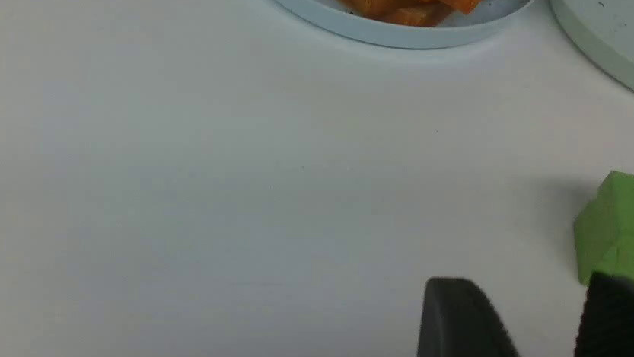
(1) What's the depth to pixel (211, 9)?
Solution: That's 363 millimetres.
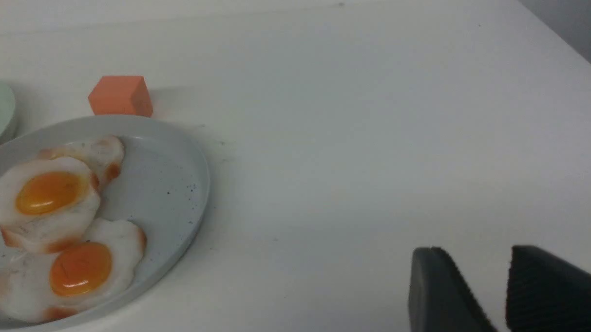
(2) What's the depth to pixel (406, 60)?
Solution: That's 444 millimetres.
